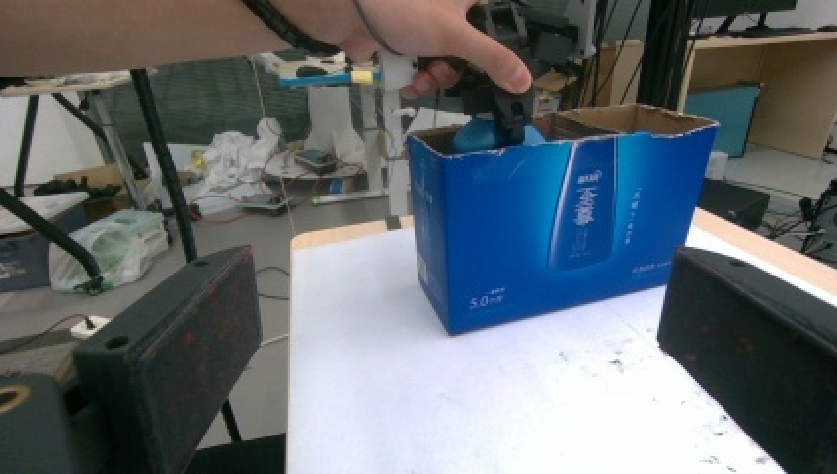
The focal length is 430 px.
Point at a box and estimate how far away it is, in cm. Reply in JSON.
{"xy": [553, 222], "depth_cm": 39.7}
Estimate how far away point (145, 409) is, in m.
0.06
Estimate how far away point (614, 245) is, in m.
0.43
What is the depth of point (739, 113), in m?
3.15
